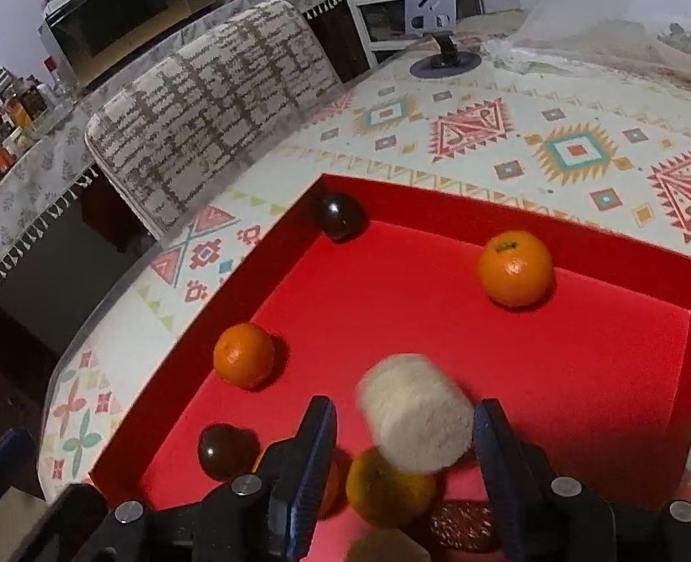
| sensor-to-spot at (129,250) distance (centimetres) | 141.9 |
| the spot at (267,319) z-depth (centimetres) | 23.7 |
| the spot at (472,207) or the spot at (559,436) farther away | spot at (472,207) |
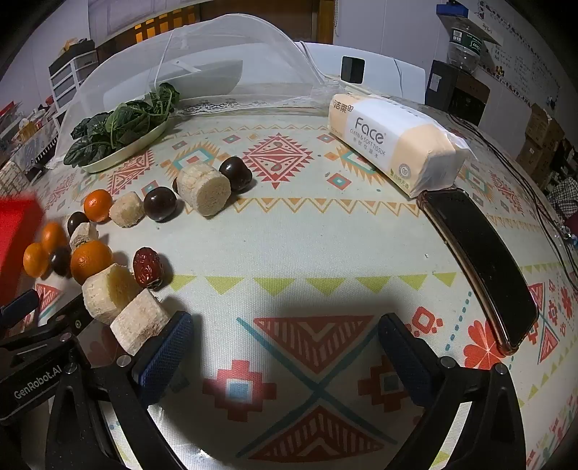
| sensor-to-spot at (235,375) distance (centimetres) | 9.7 |
| the spot at (348,310) z-depth (centimetres) | 11.8 |
| the spot at (372,78) or the spot at (121,321) farther away | spot at (372,78) |
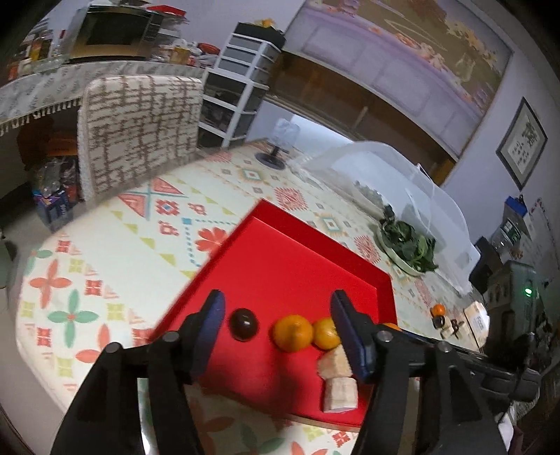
| sensor-to-spot at (200,81) distance (centimetres) | 49.5 |
| the spot at (422,256) z-depth (centimetres) | 41.8 |
| the spot at (409,85) or the spot at (372,149) farther away | spot at (409,85) |
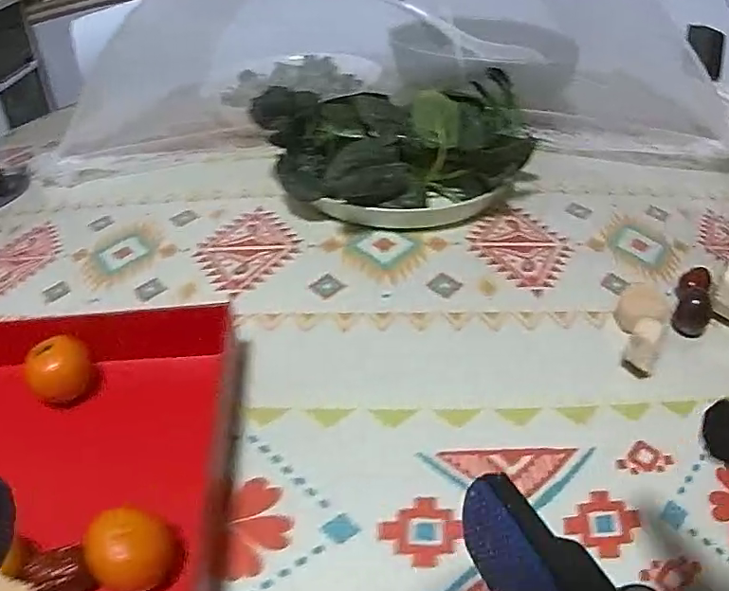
| sensor-to-spot at (426,82) distance (centimetres) | 48.4 |
| the spot at (106,348) z-depth (centimetres) | 28.9 |
| the spot at (190,401) or the spot at (423,555) farther away | spot at (190,401) |
